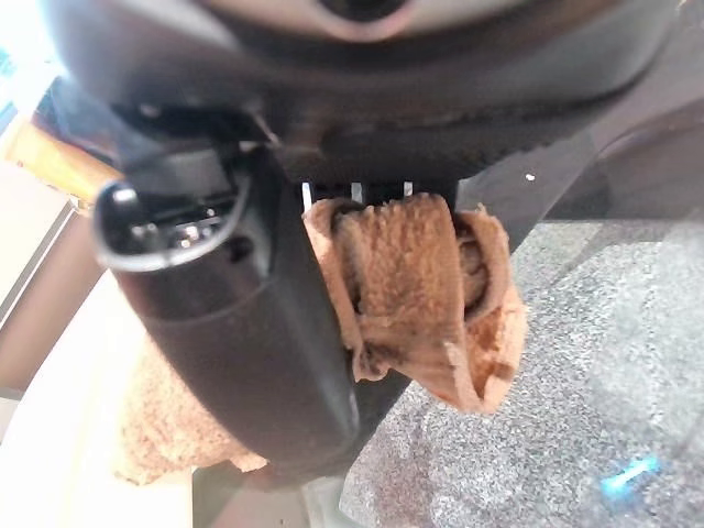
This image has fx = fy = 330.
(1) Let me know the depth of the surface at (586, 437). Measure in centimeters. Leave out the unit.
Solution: 37.0
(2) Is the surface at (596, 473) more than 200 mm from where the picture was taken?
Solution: Yes.
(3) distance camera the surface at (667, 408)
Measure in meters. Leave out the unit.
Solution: 0.330
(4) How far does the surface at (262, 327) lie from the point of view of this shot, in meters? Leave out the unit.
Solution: 0.075
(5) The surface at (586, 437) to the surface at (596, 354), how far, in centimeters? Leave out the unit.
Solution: 9.3
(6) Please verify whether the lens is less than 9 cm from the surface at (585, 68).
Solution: Yes.
